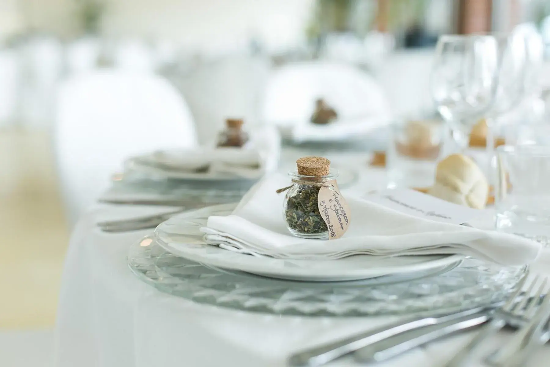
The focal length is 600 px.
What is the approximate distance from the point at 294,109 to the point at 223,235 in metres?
1.62

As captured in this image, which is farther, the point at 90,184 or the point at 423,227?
the point at 90,184

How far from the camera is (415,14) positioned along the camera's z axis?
204 inches

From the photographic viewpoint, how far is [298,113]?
2084 millimetres

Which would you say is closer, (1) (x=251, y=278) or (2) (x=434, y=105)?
(1) (x=251, y=278)

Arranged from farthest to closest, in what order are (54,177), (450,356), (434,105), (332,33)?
(332,33) > (54,177) > (434,105) > (450,356)

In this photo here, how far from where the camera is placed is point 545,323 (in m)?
0.38

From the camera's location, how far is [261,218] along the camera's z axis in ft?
1.91

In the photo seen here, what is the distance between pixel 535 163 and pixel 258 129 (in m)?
0.59

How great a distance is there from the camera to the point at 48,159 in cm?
432

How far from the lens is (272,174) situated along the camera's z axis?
2.31ft

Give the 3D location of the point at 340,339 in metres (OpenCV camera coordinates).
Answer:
(0.04, 0.10, 0.38)

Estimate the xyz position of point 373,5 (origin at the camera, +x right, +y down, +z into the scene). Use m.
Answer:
(0.95, -1.70, 5.75)

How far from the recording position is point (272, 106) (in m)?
2.01

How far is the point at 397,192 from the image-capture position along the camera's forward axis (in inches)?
27.3

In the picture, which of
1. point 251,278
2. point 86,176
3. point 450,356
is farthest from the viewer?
point 86,176

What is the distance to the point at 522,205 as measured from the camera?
612 mm

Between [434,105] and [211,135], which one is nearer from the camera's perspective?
[434,105]

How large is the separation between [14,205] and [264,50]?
2.59 meters

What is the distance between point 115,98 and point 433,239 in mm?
1184

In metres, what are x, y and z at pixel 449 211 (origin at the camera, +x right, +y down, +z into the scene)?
(0.18, 0.03, 0.61)

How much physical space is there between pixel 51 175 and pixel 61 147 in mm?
3135

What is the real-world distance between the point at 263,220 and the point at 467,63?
454 millimetres
